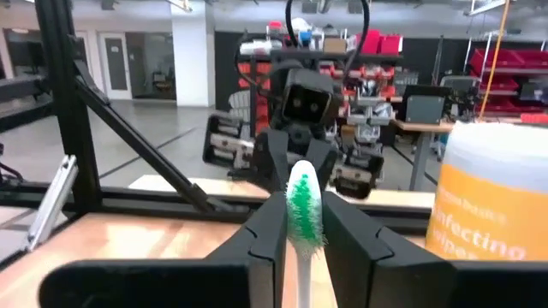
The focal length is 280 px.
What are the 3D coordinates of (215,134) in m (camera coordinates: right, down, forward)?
(-0.061, -0.021, 0.287)

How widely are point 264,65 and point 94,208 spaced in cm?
201.7

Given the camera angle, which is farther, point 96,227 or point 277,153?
point 96,227

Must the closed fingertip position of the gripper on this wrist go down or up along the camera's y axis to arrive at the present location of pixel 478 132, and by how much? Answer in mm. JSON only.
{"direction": "up", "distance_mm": 37}

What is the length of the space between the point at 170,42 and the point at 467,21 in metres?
4.884

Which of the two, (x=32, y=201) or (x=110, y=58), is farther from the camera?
(x=110, y=58)

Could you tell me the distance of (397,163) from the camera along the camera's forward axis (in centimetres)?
342.7

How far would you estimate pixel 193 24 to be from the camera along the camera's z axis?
473.8cm

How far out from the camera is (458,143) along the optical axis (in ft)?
0.713

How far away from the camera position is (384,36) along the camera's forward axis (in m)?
1.839

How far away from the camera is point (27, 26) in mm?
4145

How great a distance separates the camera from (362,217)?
0.080 metres

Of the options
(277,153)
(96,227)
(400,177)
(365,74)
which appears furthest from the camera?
(400,177)

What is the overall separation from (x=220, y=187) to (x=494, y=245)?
0.462m

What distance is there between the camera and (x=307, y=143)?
27.5cm

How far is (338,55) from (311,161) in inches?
70.24

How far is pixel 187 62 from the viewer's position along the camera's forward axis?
16.130 ft

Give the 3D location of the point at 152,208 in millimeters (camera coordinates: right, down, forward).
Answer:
(-210, 92, 476)

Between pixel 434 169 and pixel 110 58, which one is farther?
pixel 110 58

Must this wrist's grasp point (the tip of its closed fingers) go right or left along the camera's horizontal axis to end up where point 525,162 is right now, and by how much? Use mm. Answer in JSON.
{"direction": "right", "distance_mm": 151}

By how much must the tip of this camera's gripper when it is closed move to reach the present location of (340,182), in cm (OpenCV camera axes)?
(6.0, 1.1, 18.7)

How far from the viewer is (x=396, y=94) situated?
6.751 feet

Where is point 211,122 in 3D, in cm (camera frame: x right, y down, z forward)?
(-6.5, -3.4, 28.5)

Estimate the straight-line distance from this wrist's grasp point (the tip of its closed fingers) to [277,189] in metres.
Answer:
0.125

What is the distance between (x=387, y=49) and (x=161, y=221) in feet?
6.139

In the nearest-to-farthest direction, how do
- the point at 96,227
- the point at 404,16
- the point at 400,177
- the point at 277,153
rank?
the point at 277,153
the point at 96,227
the point at 400,177
the point at 404,16

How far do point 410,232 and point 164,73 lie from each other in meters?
5.328
